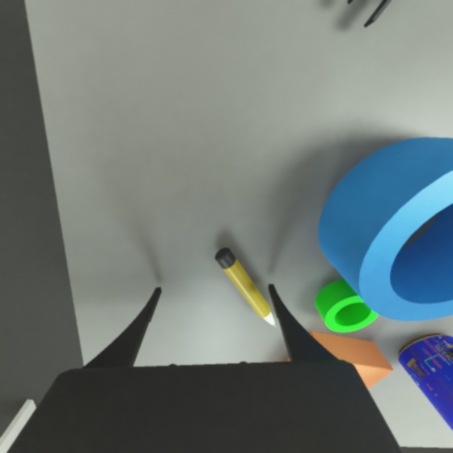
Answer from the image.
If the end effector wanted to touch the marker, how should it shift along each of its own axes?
2.4 cm to the right, 1.1 cm up, 0.7 cm back
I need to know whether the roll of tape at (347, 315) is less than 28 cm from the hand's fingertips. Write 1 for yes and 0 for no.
1
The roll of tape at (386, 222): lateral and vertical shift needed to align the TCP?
8.5 cm to the right, 8.2 cm up
